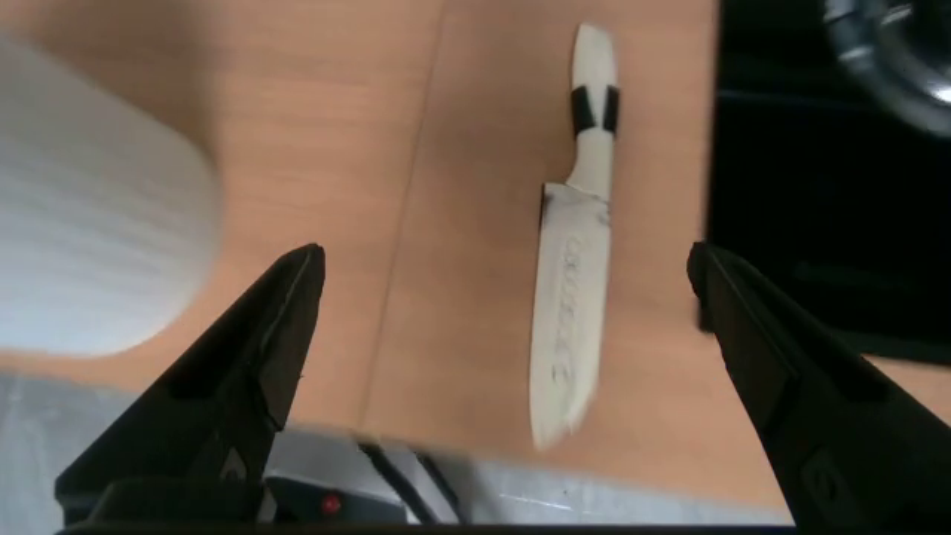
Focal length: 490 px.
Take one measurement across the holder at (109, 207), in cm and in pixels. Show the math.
Actual size: about 16.5 cm
Edges: (109, 95), (109, 352)
Apparent size = 352 - 95 = 257 px
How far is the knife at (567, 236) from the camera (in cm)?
31.7
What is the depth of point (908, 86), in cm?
33.4
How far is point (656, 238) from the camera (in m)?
0.330
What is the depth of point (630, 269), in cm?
32.6
